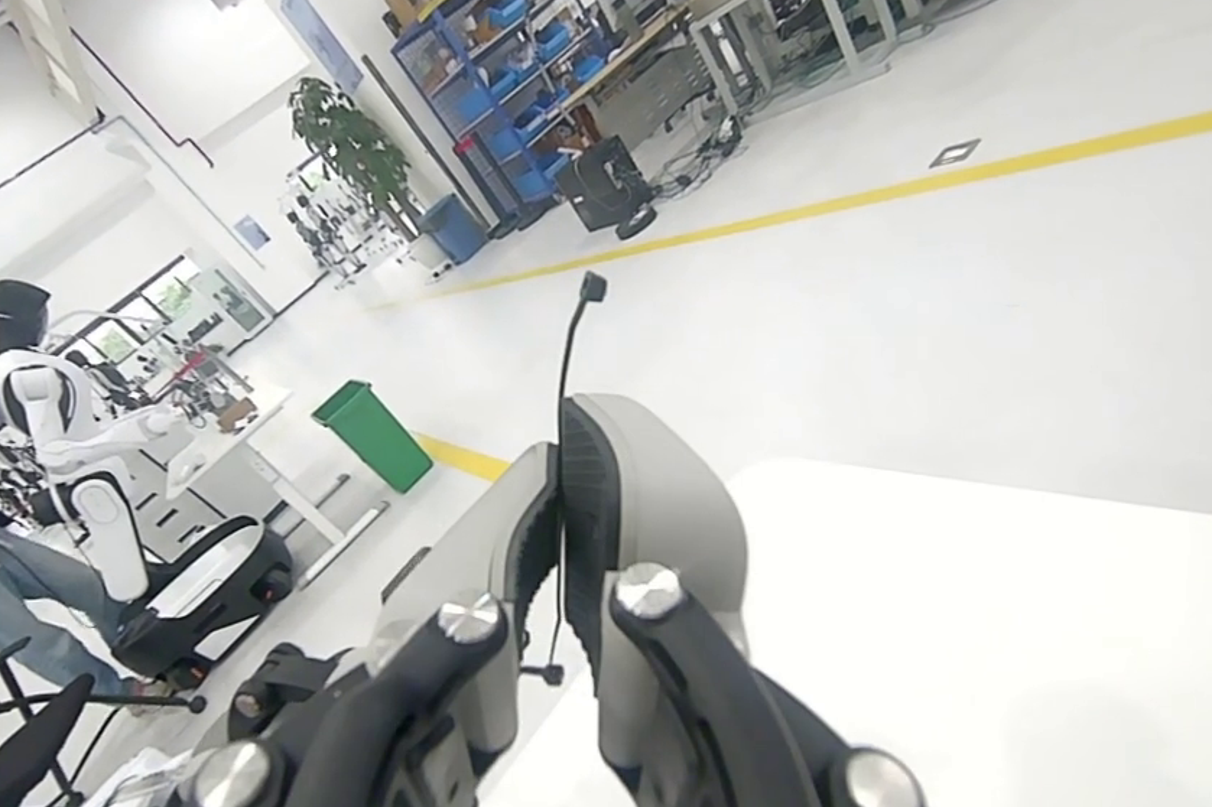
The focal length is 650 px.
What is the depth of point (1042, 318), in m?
1.41
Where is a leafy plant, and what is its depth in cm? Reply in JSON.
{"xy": [357, 150], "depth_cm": 515.9}
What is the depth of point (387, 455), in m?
2.66
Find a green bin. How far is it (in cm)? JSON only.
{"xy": [357, 415], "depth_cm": 257.1}
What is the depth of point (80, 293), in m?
6.07
